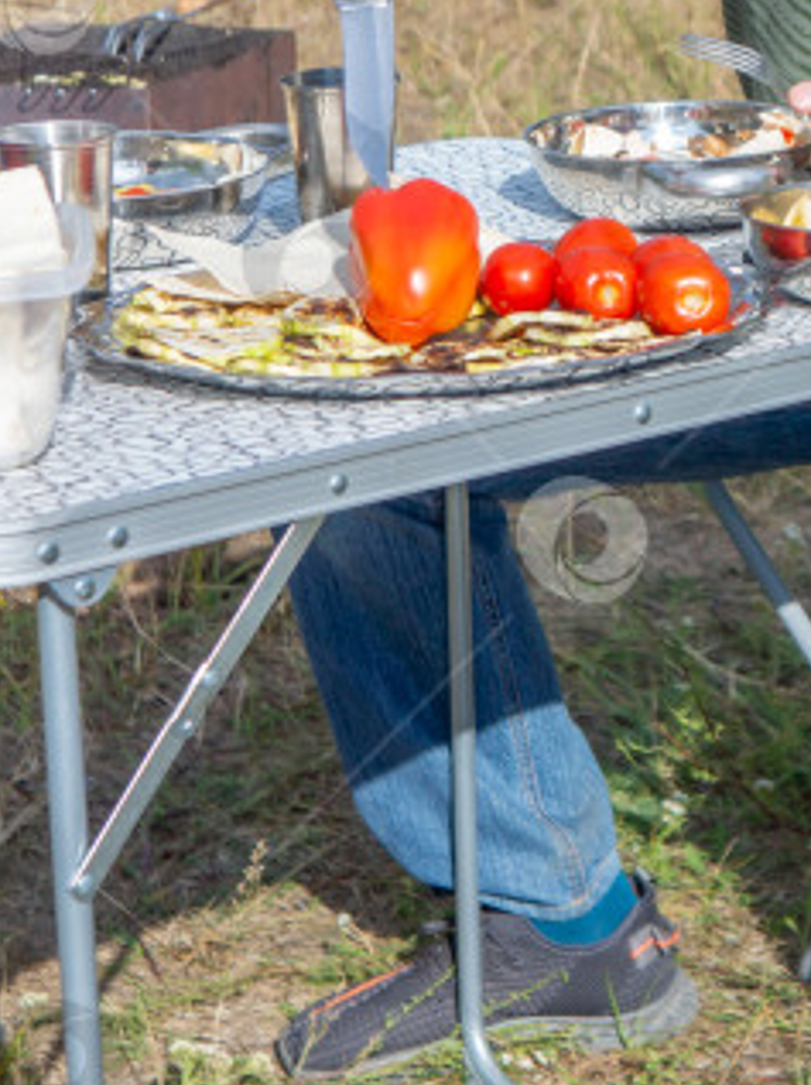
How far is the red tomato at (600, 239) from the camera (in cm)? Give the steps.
Edge pixels: (556, 243), (637, 242)
Actual span ≈ 6.1 cm
Span in pixels = √((637 − 556)² + (243 − 242)²) = 81 px
Focal length ≈ 2630 px
Distance from the camera = focal length × actual span / span in pixels = 2630 × 6.1 / 81 = 198.1 cm
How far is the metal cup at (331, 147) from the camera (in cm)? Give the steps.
Edge pixels: (291, 75), (348, 207)
Actual span ≈ 11.8 cm
Span in pixels = √((348 − 291)² + (207 − 75)²) = 144 px
Distance from the camera = focal length × actual span / span in pixels = 2630 × 11.8 / 144 = 215.5 cm
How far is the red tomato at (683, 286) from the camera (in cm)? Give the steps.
Edge pixels: (675, 236), (675, 336)
Actual span ≈ 7.2 cm
Span in pixels = 336 − 236 = 100 px
Distance from the camera = focal length × actual span / span in pixels = 2630 × 7.2 / 100 = 189.4 cm
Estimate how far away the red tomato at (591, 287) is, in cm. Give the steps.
Edge pixels: (556, 282), (636, 282)
Actual span ≈ 5.9 cm
Span in pixels = 636 − 556 = 80 px
Distance from the camera = focal length × actual span / span in pixels = 2630 × 5.9 / 80 = 194.0 cm
